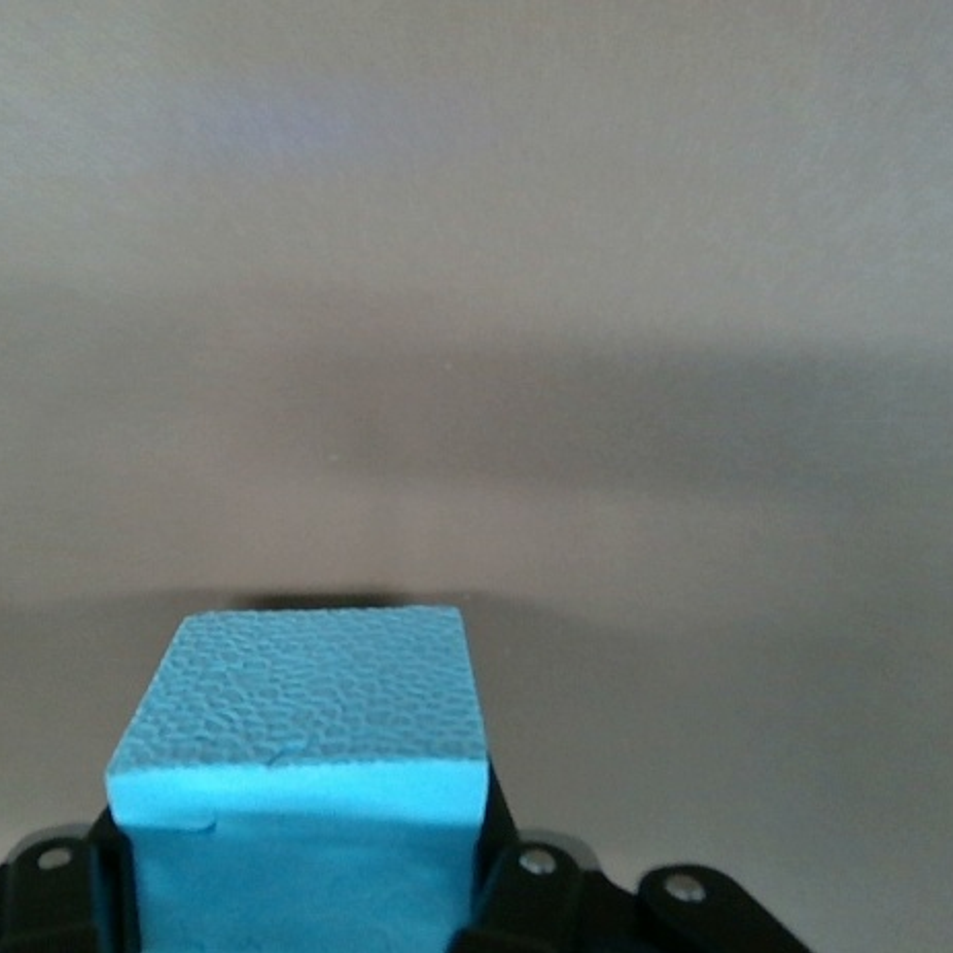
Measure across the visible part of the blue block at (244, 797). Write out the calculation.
True span ≈ 5.6 cm
Edges: (110, 797), (484, 797)
Apparent span = 484 - 110 = 374 px
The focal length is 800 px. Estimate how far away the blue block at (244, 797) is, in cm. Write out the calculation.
Distance from the camera = focal length * true span / apparent span = 800 * 5.6 / 374 = 12.0 cm
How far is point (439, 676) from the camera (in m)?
0.142
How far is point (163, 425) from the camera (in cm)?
17.6
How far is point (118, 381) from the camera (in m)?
0.173
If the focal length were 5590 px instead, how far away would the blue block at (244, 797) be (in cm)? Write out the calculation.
Distance from the camera = focal length * true span / apparent span = 5590 * 5.6 / 374 = 83.7 cm
